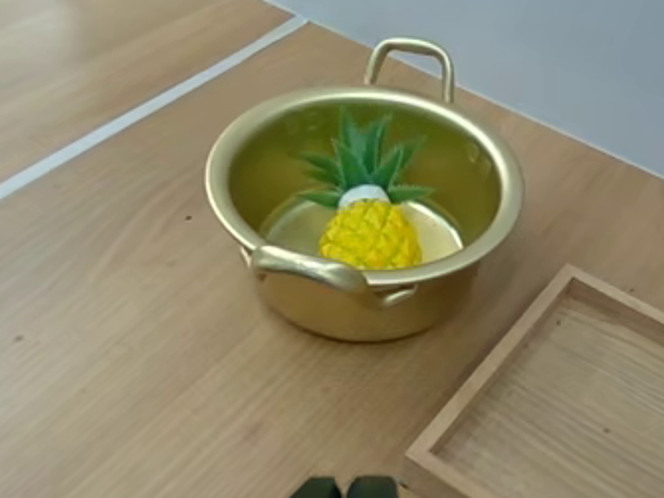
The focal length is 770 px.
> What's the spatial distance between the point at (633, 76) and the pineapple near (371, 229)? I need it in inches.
9.2 inches
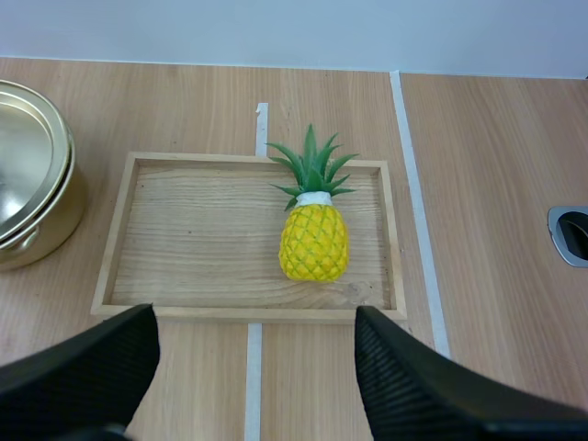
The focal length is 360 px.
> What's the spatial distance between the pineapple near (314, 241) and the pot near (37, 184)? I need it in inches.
8.9 inches
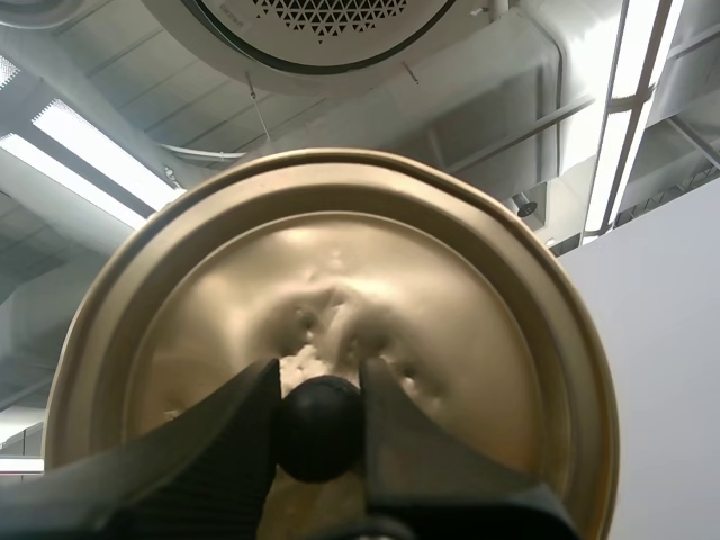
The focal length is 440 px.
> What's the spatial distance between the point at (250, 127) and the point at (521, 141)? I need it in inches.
43.9 inches
